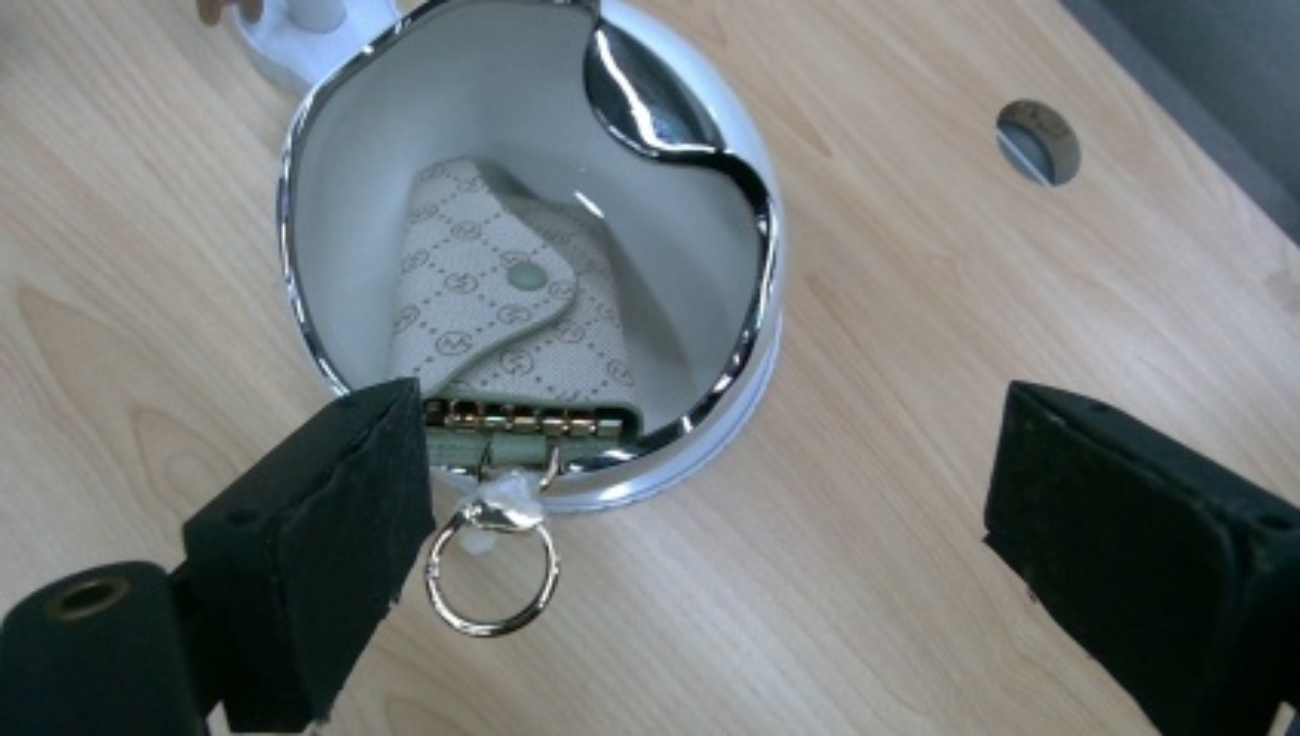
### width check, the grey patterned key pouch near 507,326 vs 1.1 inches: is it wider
yes

